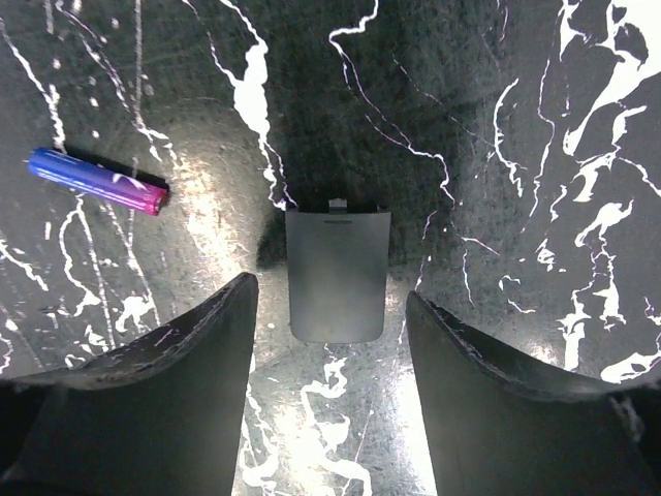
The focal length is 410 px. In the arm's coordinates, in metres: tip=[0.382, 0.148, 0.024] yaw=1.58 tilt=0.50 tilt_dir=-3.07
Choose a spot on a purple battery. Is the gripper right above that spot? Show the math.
Purple battery: at (49, 164)
Going straight down, the gripper lands at: (331, 289)
Offset right in the image ≈ -0.094 m
Offset up in the image ≈ 0.051 m
Image right, in the arm's axes = (cos(yaw), sin(yaw)) = (cos(1.58), sin(1.58)) = (-0.009, 1.000)
Image up, in the arm's axes = (-sin(yaw), cos(yaw)) = (-1.000, -0.009)
Move = offset right · image right + offset up · image up = -0.094 · (-0.009, 1.000) + 0.051 · (-1.000, -0.009) = (-0.050, -0.094) m
New position = tip + move = (0.382, 0.148) + (-0.050, -0.094) = (0.332, 0.054) m
Distance to move = √((-0.050)² + (-0.094)²) = 0.106 m
Lined up (within 0.02 m)? 0.106 ≥ 0.02, so no
